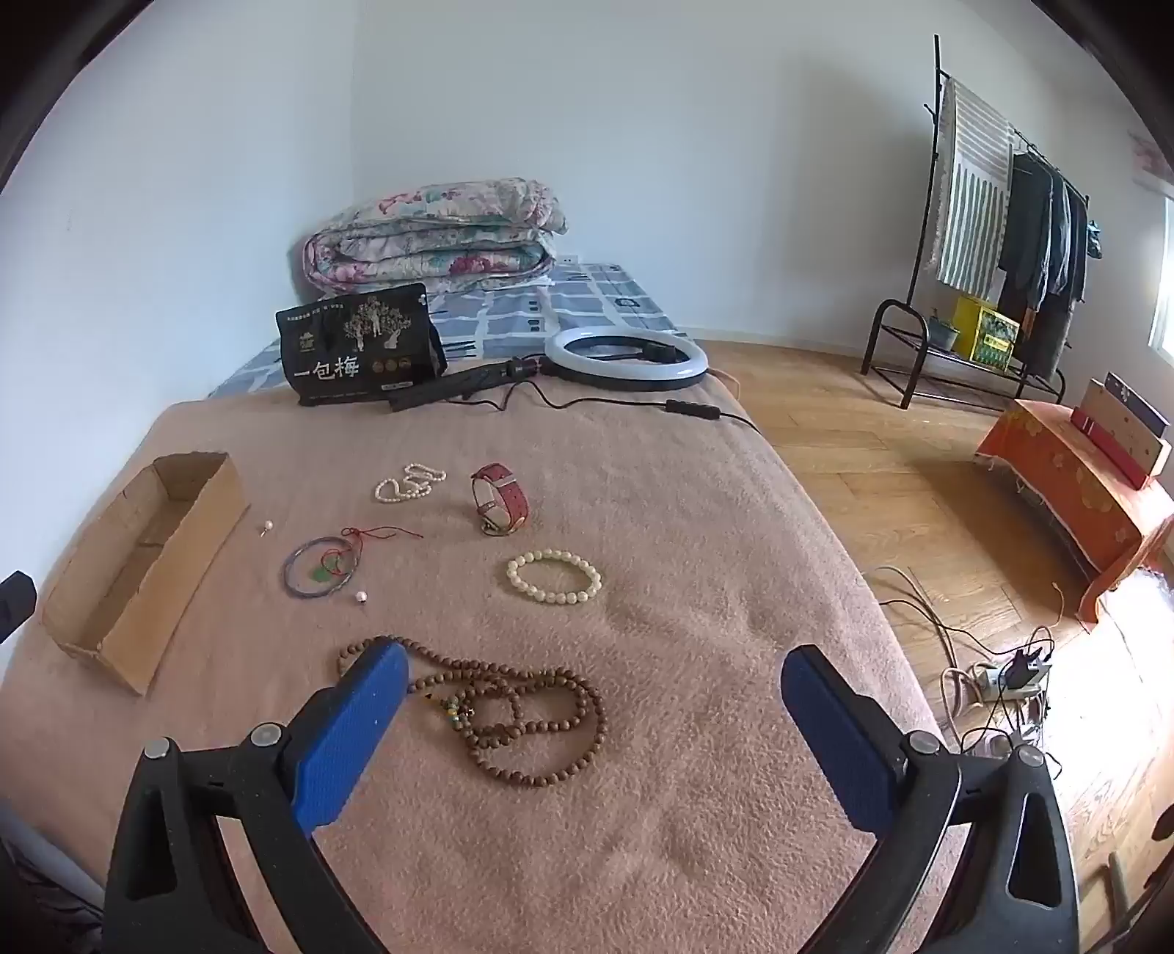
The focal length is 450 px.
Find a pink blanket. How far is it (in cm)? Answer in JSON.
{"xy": [703, 833], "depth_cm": 19.9}
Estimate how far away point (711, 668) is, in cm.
27.8
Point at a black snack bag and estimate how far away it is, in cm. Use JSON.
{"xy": [365, 346], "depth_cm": 52.5}
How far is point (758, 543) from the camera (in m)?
0.38
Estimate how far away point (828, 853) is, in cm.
17.8
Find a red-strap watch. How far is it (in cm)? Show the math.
Location: (503, 518)
Endpoints: (489, 464), (510, 533)
Apparent size = √((510 - 489)² + (533 - 464)²) = 72 px
True size ≈ 6.1 cm
Depth = focal length × true size / apparent size = 450 × 6.1 / 72 = 38.1 cm
